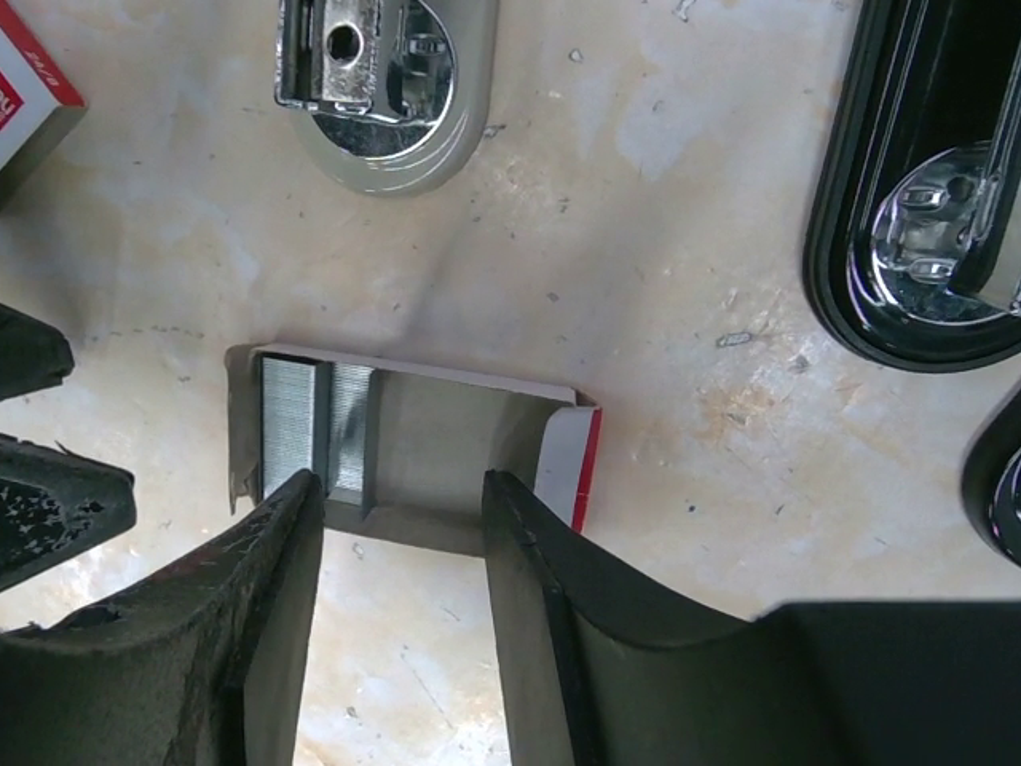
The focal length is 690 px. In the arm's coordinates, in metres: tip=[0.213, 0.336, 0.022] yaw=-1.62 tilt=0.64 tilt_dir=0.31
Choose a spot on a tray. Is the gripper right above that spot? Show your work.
Tray: at (434, 433)
Spot straight below the gripper: (413, 472)
Error right in the image: about 0.005 m
Error up in the image: about 0.009 m
Image right, in the arm's axes = (cos(yaw), sin(yaw)) = (cos(-1.62), sin(-1.62)) = (-0.049, -0.999)
Image up, in the arm's axes = (-sin(yaw), cos(yaw)) = (0.999, -0.049)
Move = error right * image right + error up * image up = 0.005 * (-0.049, -0.999) + 0.009 * (0.999, -0.049) = (0.009, -0.005) m
Goal = tip + move = (0.213, 0.336) + (0.009, -0.005) = (0.222, 0.331) m
Length of the move = sqrt(0.009^2 + (-0.005)^2) = 0.010 m
Lined up (within 0.02 m)? 0.010 < 0.02, so yes
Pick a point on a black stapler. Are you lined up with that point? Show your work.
Black stapler: at (929, 177)
Spot straight below the gripper: (413, 472)
Error right in the image: about 0.085 m
Error up in the image: about 0.063 m
Image right, in the arm's axes = (cos(yaw), sin(yaw)) = (cos(-1.62), sin(-1.62)) = (-0.049, -0.999)
Image up, in the arm's axes = (-sin(yaw), cos(yaw)) = (0.999, -0.049)
Move = error right * image right + error up * image up = 0.085 * (-0.049, -0.999) + 0.063 * (0.999, -0.049) = (0.059, -0.088) m
Goal = tip + move = (0.213, 0.336) + (0.059, -0.088) = (0.272, 0.248) m
Length of the move = sqrt(0.059^2 + (-0.088)^2) = 0.106 m
Lined up (within 0.02 m)? 0.106 >= 0.02, so no
